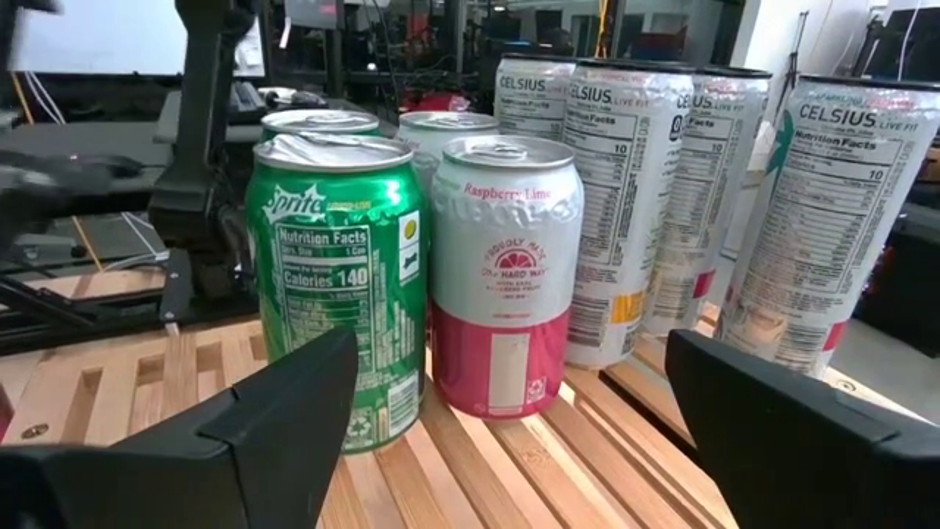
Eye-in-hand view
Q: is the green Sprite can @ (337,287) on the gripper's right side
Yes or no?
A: No.
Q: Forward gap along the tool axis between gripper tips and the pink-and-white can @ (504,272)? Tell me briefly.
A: 7.6 cm ahead.
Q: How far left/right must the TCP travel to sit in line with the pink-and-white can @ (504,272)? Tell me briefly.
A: 0.1 cm left or so.
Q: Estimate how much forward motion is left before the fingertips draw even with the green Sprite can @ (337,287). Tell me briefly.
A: 5.1 cm.
